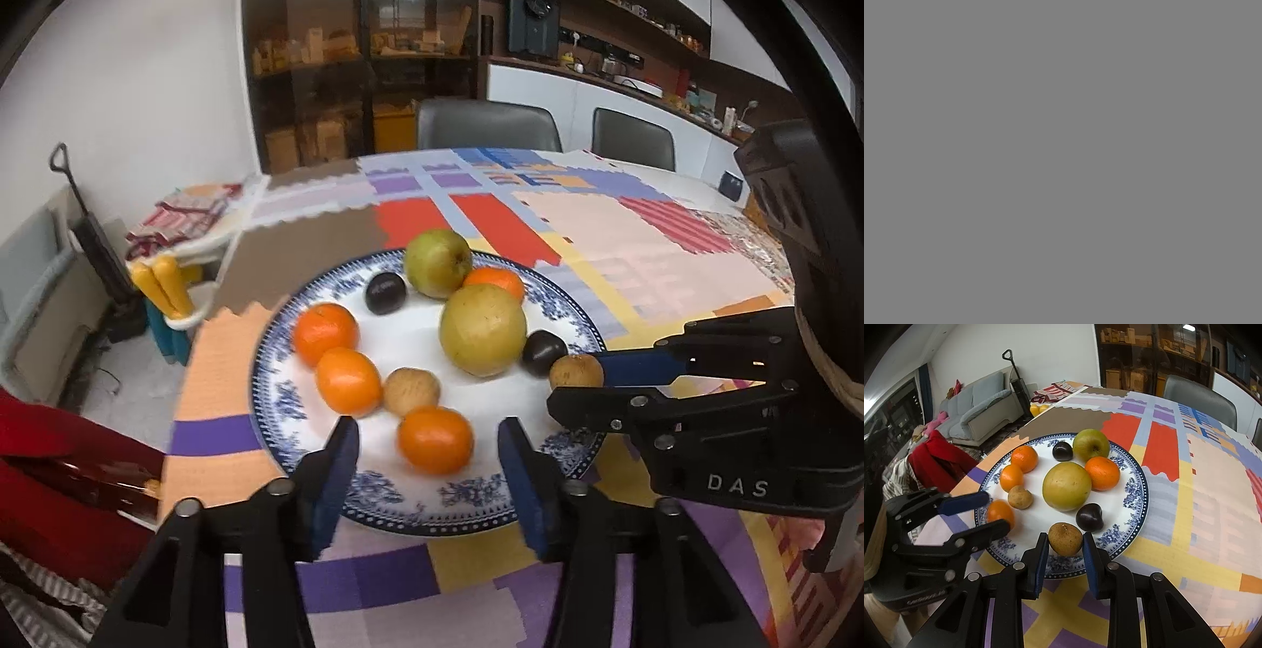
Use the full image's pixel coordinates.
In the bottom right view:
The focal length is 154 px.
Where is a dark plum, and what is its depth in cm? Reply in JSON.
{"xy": [1089, 517], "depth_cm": 13.6}
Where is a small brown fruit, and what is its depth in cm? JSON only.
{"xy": [1065, 538], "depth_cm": 10.5}
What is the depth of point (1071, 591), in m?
0.119
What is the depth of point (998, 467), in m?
0.219
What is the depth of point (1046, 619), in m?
0.104
